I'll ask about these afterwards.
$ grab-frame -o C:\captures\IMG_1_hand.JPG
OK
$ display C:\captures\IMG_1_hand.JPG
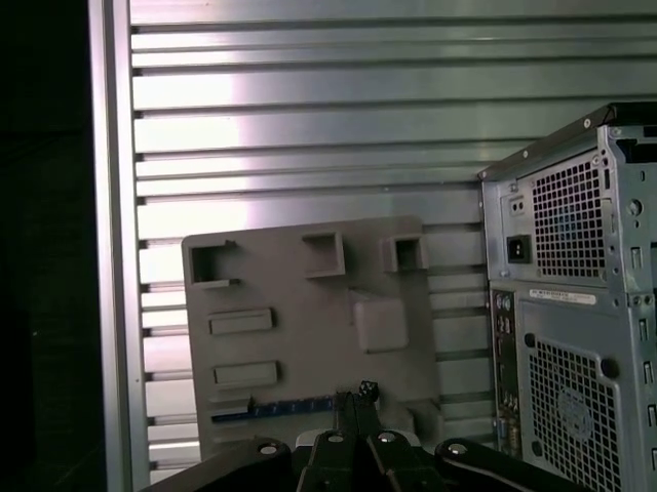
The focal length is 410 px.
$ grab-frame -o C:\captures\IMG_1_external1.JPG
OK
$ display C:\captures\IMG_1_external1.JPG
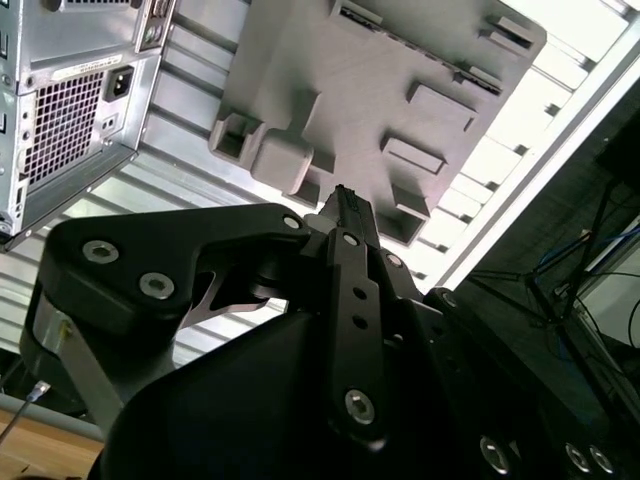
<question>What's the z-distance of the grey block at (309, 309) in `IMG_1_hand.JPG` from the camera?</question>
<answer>~36 cm</answer>
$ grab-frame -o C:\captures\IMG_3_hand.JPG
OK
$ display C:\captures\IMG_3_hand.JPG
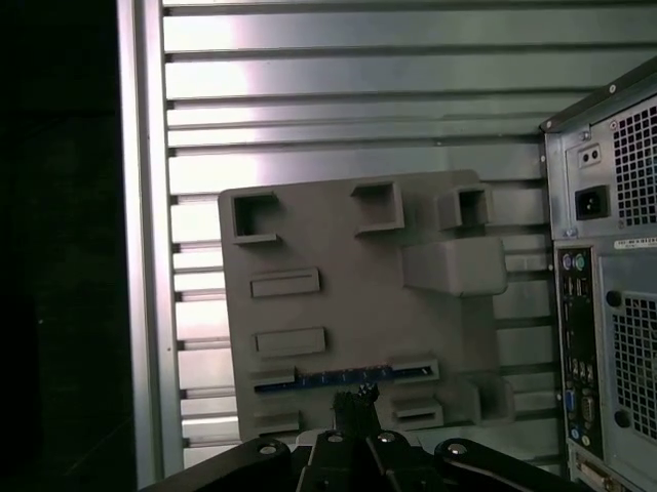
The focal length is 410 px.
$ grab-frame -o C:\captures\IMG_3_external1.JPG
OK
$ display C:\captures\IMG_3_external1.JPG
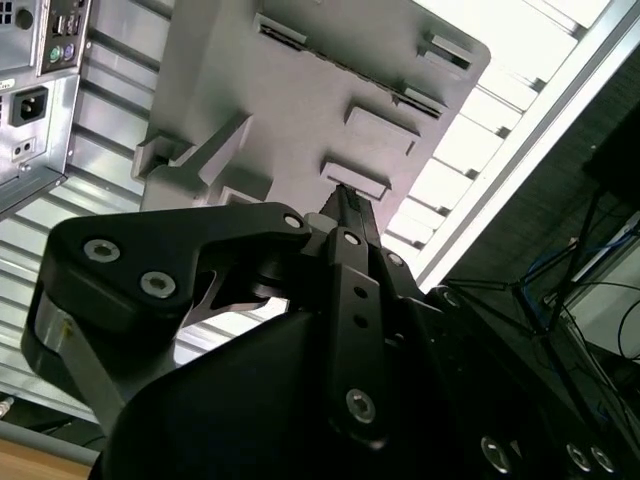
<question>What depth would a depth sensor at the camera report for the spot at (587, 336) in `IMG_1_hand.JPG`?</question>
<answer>~24 cm</answer>
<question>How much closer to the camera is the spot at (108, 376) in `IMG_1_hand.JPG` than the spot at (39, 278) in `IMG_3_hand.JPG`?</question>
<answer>73 cm</answer>
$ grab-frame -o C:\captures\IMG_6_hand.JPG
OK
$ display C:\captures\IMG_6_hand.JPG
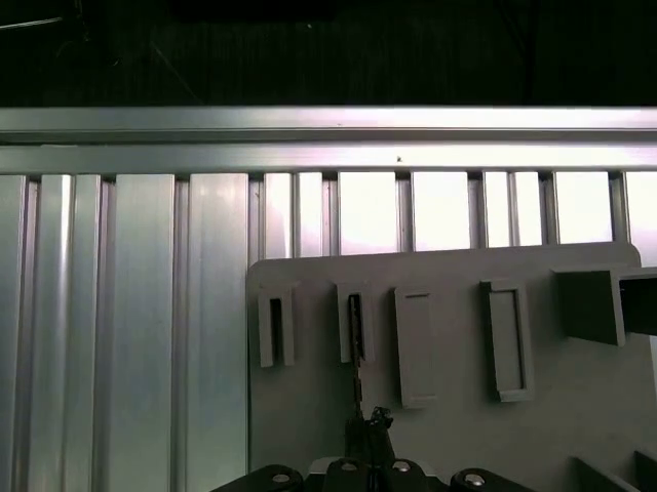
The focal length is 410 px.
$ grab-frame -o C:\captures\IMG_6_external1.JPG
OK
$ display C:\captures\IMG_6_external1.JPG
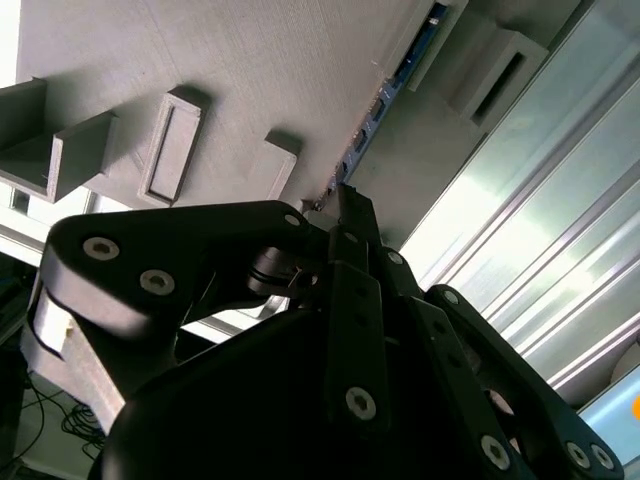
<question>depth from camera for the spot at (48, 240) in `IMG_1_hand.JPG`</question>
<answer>~114 cm</answer>
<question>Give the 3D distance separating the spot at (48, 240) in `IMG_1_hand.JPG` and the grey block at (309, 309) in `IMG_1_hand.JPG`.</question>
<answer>~110 cm</answer>
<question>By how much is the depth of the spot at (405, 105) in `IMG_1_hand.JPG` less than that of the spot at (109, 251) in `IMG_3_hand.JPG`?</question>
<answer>71 cm</answer>
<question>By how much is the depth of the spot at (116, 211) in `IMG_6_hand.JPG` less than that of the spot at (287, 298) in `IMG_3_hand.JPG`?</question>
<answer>12 cm</answer>
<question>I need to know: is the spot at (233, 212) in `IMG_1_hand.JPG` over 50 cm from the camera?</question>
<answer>no</answer>
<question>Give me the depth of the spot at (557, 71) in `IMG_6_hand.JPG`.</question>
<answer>~103 cm</answer>
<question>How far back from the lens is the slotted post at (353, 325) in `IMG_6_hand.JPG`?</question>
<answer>~19 cm</answer>
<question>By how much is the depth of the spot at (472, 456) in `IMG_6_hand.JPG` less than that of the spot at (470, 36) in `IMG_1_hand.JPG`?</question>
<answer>18 cm</answer>
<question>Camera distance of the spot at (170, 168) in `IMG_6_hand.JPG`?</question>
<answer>~21 cm</answer>
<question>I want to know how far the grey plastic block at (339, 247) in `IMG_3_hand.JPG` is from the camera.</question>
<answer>~33 cm</answer>
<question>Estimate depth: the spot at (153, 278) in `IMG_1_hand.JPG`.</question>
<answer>~36 cm</answer>
